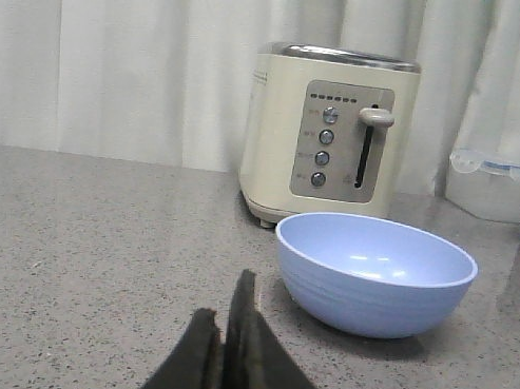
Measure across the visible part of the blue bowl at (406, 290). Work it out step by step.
Real span ~ 11.2 cm
Edge pixels: (278, 256), (462, 297)
Span in pixels = sqrt((462 - 278)**2 + (297 - 256)**2) = 189 px
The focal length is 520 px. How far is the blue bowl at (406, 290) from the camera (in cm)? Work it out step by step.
Distance from the camera = focal length * real span / span in pixels = 520 * 11.2 / 189 = 30.8 cm
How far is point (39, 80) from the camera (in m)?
0.720
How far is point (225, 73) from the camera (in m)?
0.727
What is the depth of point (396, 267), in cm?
40.0
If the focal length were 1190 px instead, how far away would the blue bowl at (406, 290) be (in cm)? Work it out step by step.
Distance from the camera = focal length * real span / span in pixels = 1190 * 11.2 / 189 = 70.5 cm
